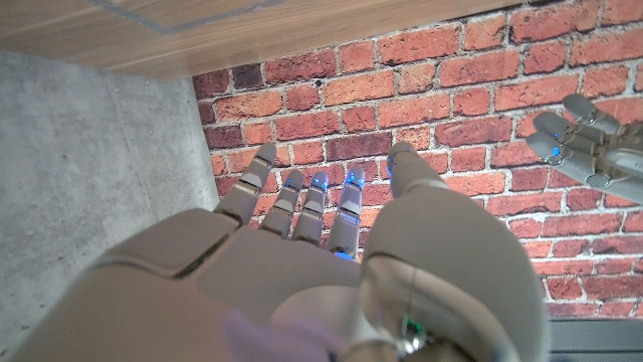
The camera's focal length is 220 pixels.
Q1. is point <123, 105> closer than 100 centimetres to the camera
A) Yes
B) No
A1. A

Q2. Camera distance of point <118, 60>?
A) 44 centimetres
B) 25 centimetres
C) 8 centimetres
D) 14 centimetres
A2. A

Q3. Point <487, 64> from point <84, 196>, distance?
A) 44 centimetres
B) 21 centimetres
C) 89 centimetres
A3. C

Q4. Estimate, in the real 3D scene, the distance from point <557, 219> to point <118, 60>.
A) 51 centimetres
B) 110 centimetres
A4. B

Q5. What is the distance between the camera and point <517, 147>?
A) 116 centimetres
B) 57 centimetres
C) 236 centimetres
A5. B

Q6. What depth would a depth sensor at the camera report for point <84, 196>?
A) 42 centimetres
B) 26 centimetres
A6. A

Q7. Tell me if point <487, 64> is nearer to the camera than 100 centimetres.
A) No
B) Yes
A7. B

